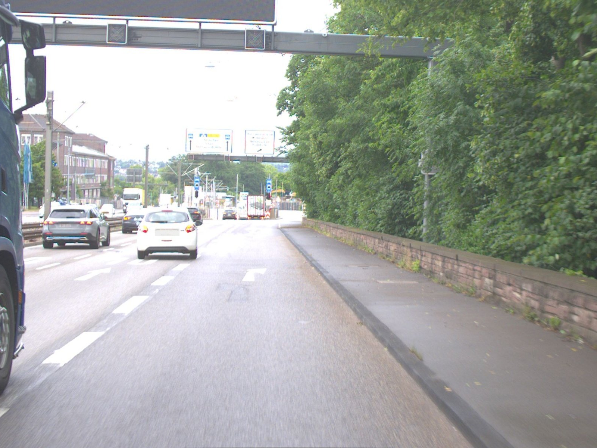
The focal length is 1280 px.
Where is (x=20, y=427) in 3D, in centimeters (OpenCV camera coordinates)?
(-192, 140, 881)

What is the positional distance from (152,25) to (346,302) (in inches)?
515

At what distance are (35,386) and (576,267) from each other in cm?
872

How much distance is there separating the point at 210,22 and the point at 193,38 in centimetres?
67

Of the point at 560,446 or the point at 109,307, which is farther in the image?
the point at 109,307

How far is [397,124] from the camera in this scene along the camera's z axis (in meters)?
37.7

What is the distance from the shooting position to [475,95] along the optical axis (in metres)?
26.4

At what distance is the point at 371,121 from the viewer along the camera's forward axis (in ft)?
135

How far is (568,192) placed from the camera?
56.6 ft

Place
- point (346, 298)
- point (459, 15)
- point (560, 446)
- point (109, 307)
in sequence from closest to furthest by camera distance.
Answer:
point (560, 446) < point (459, 15) < point (109, 307) < point (346, 298)

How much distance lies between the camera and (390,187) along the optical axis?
44.7 m

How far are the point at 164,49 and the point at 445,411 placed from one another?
2317 cm

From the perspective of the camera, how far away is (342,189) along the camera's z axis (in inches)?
2699

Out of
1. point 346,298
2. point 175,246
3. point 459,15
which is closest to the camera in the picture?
point 459,15

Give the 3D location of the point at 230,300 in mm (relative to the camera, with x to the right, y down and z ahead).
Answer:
(-1091, 1221, 20614)

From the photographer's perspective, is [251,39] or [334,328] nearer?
[334,328]

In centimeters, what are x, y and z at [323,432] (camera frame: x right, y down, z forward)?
(17, 143, 887)

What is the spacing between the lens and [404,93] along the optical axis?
41785mm

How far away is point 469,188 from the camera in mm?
26951

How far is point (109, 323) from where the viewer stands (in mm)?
16502

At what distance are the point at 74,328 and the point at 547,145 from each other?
7.04m

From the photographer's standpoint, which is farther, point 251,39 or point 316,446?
point 251,39

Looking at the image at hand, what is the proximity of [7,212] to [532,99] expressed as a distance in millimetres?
11503
